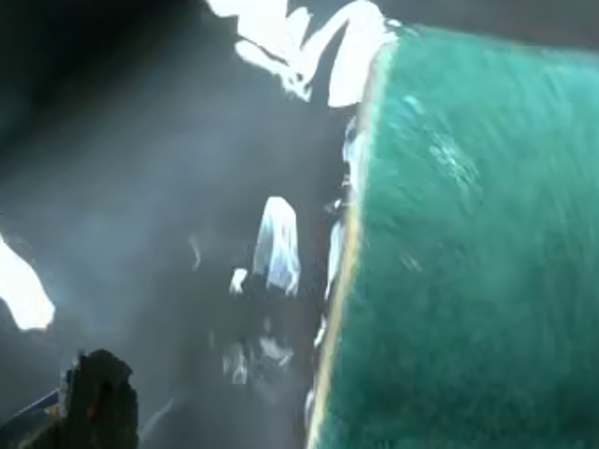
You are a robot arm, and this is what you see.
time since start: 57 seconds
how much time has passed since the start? 57 seconds
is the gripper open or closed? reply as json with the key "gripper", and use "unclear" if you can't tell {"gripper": "unclear"}
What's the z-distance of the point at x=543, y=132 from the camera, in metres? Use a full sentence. The point at x=543, y=132 appears at a camera distance of 0.083 metres.
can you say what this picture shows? a blurry close view of a green surface with a pale edge on the right, next to a shiny dark grey surface with bright white reflections, and a dark object in the bottom left corner.
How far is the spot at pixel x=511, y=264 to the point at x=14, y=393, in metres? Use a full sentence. The straight-line distance between the spot at pixel x=511, y=264 and the point at x=14, y=393 is 0.111 metres.
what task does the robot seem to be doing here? unclear, maybe moving near a green-topped surface
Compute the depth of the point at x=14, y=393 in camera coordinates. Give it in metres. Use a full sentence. The point at x=14, y=393 lies at roughly 0.135 metres from the camera.
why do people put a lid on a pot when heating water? it keeps the heat in so the water boils faster.
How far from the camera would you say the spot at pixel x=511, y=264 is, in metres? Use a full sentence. The spot at pixel x=511, y=264 has a depth from the camera of 0.086 metres.
